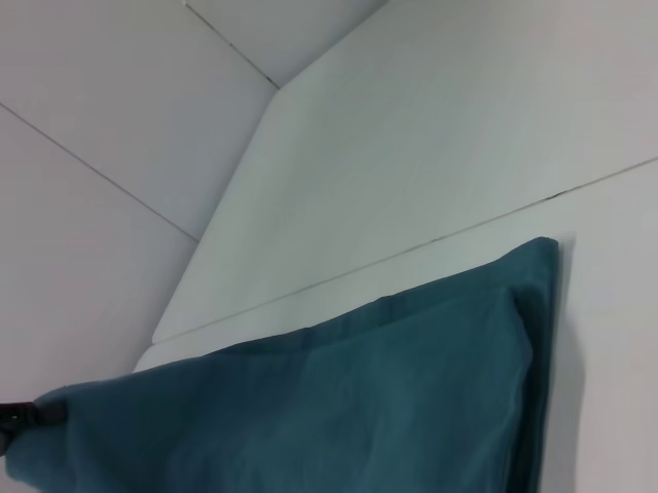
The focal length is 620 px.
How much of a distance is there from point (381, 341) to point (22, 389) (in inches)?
24.26

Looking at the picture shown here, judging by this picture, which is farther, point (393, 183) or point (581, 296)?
point (393, 183)

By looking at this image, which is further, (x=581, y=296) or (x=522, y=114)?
(x=522, y=114)

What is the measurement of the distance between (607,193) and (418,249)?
0.17m

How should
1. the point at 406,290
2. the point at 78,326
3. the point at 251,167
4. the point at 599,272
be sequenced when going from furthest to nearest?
the point at 251,167 > the point at 78,326 > the point at 406,290 > the point at 599,272

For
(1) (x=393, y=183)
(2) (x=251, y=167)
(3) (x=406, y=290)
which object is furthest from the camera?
(2) (x=251, y=167)

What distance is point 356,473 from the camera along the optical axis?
41.9 centimetres

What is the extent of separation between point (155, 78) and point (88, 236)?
0.31m

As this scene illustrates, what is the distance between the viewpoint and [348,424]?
1.485ft

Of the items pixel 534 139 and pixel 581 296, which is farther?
pixel 534 139

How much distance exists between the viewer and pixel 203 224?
110.3 cm

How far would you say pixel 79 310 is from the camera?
936 mm

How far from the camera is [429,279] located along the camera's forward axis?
506 millimetres

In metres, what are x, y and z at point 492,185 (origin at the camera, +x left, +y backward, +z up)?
(-0.130, -0.517, 0.053)

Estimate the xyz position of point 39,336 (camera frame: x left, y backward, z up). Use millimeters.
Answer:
(420, -895, -124)

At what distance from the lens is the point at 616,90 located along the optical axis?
468mm

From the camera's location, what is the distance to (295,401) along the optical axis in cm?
50.2

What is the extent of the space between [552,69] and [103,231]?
71.6 centimetres

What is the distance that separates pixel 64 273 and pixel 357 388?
62.9 centimetres

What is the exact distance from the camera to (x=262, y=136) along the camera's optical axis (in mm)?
1160

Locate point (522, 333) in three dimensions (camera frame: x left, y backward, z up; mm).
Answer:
(-115, -384, -51)

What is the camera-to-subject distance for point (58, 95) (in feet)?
3.21

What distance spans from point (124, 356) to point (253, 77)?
58.9cm
